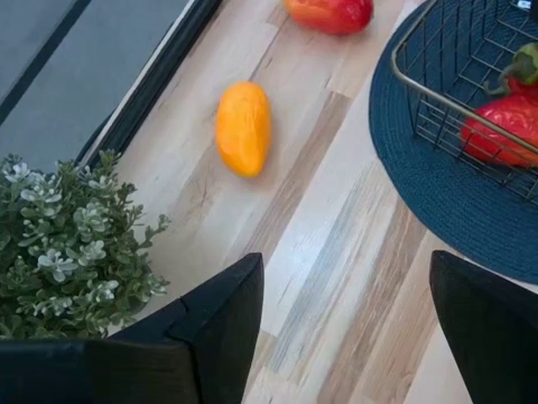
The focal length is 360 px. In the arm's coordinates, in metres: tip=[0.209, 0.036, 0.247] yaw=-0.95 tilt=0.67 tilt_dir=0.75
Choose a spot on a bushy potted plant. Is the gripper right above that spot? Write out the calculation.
Bushy potted plant: at (54, 279)
Going straight down, the gripper lands at: (352, 306)
Offset right in the image ≈ -0.184 m
Offset up in the image ≈ 0.010 m
Image right, in the arm's axes = (cos(yaw), sin(yaw)) = (cos(-0.95), sin(-0.95)) = (0.582, -0.813)
Image up, in the arm's axes = (-sin(yaw), cos(yaw)) = (0.813, 0.582)
Move = offset right × image right + offset up × image up = -0.184 × (0.582, -0.813) + 0.010 × (0.813, 0.582) = (-0.099, 0.155) m
Goal = tip + move = (0.209, 0.036) + (-0.099, 0.155) = (0.110, 0.191) m
Distance to move = √((-0.099)² + 0.155²) = 0.184 m
Lined up (within 0.02 m)? 0.184 ≥ 0.02, so no
